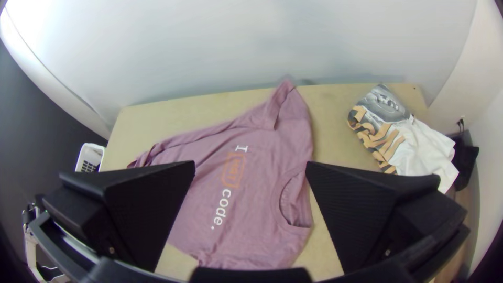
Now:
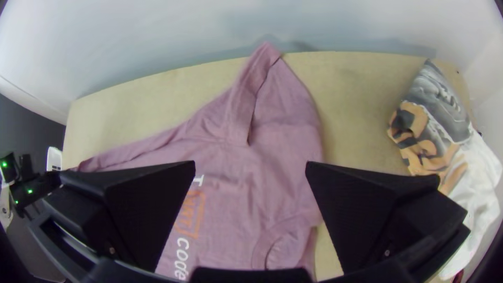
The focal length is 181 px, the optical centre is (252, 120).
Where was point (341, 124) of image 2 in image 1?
[323, 121]
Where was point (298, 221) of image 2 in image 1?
[299, 168]
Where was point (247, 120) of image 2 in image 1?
[274, 117]
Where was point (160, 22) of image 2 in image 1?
[224, 60]
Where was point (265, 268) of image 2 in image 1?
[279, 205]
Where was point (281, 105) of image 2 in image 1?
[291, 111]
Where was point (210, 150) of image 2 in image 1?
[252, 134]
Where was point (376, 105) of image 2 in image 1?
[345, 112]
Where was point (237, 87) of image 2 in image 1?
[270, 101]
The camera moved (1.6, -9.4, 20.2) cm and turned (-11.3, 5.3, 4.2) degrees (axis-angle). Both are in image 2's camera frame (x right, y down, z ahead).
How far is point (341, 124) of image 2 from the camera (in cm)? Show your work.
Match in image 1: (323, 121)
Lens distortion: too large to triangulate
Depth by eye ~ 21.0 cm
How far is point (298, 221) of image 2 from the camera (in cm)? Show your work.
Match in image 1: (299, 168)
Lens distortion: too large to triangulate
Depth by eye ~ 18.4 cm
